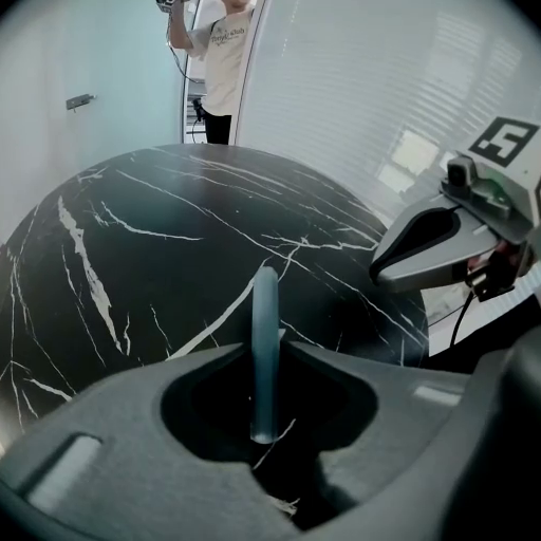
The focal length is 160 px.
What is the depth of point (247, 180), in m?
0.33
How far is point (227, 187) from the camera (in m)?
0.28
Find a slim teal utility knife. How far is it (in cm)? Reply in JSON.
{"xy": [263, 317], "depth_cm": 9.3}
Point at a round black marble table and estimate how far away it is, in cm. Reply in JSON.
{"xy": [141, 263], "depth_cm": 14.1}
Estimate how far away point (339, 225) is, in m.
0.28
